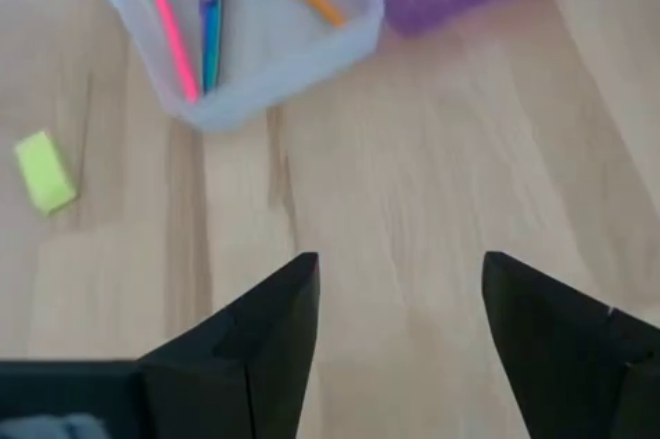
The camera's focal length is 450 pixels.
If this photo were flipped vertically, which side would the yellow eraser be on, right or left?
left
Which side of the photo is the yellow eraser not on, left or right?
right
